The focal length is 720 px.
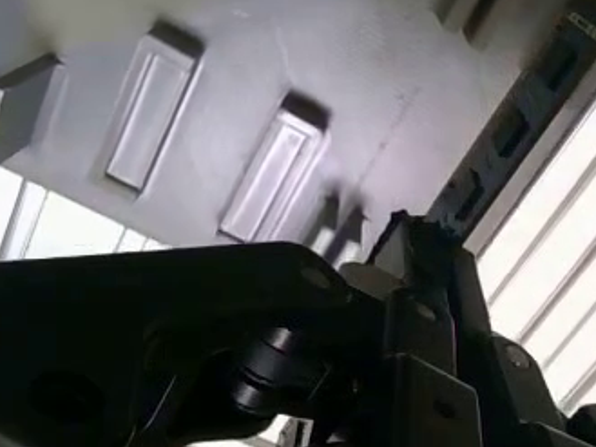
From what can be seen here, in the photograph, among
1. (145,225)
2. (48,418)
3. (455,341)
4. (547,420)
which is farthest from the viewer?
(145,225)

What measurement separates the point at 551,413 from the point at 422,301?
0.031 meters

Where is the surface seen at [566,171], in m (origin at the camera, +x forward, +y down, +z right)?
(0.259, -0.020, 0.100)

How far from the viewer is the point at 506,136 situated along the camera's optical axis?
150 mm

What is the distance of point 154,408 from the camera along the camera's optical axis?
92 millimetres

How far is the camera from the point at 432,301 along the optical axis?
0.128 m

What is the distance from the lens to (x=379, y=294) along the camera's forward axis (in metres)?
0.127

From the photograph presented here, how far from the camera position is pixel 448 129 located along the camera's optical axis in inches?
9.94

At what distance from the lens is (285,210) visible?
0.885 ft

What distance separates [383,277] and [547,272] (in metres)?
0.167

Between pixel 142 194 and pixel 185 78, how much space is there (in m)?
0.049

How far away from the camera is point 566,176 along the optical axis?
0.852 feet

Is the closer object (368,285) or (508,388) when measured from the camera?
(508,388)

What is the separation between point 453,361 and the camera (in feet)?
0.364

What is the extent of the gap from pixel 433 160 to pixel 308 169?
0.045 m

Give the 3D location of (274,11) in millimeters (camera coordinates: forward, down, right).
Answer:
(243, -68, -7)

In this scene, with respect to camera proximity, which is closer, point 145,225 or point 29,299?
point 29,299

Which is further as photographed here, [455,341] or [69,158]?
[69,158]

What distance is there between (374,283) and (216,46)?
14.4 centimetres

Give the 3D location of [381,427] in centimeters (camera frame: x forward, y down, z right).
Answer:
(8.5, 2.5, 1.0)

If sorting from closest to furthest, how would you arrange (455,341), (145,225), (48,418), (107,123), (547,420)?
(48,418)
(547,420)
(455,341)
(107,123)
(145,225)

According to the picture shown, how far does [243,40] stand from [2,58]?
0.081 meters

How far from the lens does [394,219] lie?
161 millimetres
